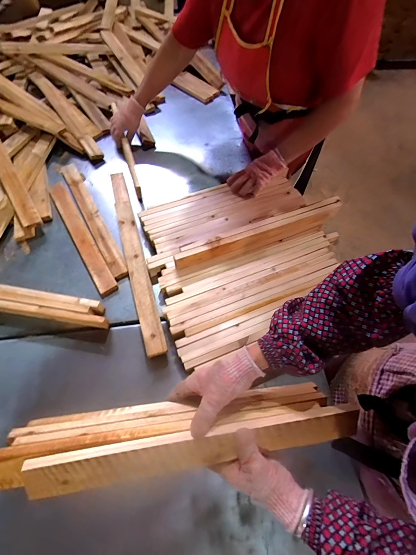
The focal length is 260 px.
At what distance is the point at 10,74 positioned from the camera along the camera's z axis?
110.2 cm

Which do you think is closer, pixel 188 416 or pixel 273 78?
pixel 188 416

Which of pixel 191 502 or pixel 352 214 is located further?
pixel 352 214

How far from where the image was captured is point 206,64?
1.112 metres

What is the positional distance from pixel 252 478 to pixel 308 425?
0.114 metres

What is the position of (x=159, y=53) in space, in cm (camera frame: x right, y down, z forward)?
(-13.9, -63.9, 73.5)

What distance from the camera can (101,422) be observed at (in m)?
0.394

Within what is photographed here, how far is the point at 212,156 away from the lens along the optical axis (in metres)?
0.964

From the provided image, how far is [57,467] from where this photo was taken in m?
0.329

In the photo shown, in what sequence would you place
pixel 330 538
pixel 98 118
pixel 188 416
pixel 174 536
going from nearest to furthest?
pixel 330 538 < pixel 188 416 < pixel 174 536 < pixel 98 118

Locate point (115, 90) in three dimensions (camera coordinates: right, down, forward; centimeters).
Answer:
(-36.8, -74.6, 103.2)

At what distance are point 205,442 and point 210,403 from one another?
5.1cm

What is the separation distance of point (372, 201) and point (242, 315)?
147.0 centimetres

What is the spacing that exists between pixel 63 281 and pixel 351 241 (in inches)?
64.67

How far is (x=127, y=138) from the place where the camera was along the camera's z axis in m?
0.921

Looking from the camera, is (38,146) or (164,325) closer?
(164,325)

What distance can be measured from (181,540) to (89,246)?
0.695 metres

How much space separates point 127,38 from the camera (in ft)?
3.696

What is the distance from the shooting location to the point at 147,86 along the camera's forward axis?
82.5 centimetres

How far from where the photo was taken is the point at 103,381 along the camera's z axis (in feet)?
1.956

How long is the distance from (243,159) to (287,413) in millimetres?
851

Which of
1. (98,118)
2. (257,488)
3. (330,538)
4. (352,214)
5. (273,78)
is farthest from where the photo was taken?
(352,214)

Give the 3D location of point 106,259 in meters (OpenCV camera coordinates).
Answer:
(-0.286, -0.051, 0.728)
